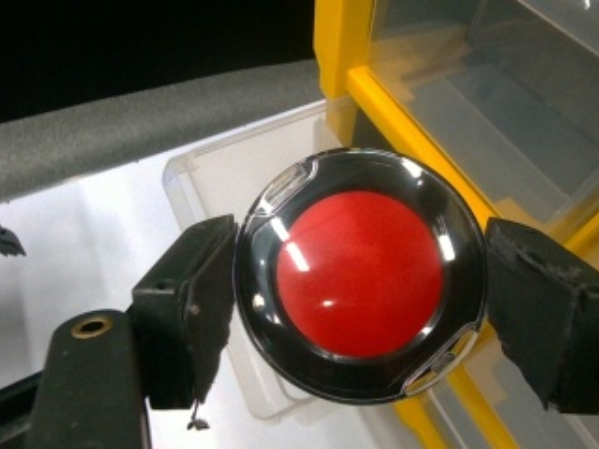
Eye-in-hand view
Relative to the camera, the round red-faced disc at (x=358, y=274) sits at a depth of 8.4 centimeters.
Relative to the camera, the spot at (x=598, y=49) sits at a depth of 8.0 centimeters.
Relative to the camera, the spot at (x=384, y=333) sits at a depth of 8.1 centimeters.
Relative to the camera, the spot at (x=583, y=216) sits at a depth of 11.3 centimeters.
Relative to the camera, the spot at (x=272, y=43) sits at a depth of 126.9 centimeters.
